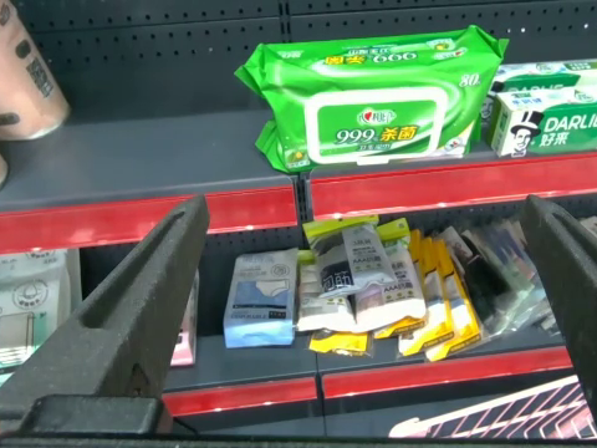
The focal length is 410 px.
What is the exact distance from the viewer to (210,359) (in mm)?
720

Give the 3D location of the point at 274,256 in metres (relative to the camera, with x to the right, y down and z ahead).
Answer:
(-0.046, 0.066, 0.809)

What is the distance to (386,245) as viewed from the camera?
776 millimetres

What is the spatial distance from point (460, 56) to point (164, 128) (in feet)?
1.040

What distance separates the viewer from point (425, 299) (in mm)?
729

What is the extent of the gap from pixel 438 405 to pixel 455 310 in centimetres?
21.2

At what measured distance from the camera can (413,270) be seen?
73.8cm

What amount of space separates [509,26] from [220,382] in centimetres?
72.7

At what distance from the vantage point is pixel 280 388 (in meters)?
0.698

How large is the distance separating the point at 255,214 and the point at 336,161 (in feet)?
0.299

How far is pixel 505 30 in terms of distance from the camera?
1.899 ft

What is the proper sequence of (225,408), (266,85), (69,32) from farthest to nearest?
(225,408) > (69,32) > (266,85)

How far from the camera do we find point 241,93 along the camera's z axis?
1.700ft

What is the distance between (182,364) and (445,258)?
0.529 m

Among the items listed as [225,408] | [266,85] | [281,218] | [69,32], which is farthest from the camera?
[225,408]

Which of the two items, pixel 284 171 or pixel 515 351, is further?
pixel 515 351

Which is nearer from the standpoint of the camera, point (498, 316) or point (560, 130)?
point (560, 130)

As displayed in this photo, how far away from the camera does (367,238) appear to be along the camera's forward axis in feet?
2.482

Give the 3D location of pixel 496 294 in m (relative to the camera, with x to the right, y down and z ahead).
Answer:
(0.395, 0.140, 0.772)

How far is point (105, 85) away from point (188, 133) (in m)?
0.183

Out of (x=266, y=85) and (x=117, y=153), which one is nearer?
(x=266, y=85)

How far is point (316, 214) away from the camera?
0.385 m

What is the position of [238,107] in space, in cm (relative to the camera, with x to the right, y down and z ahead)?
(-7.1, -13.9, 49.2)
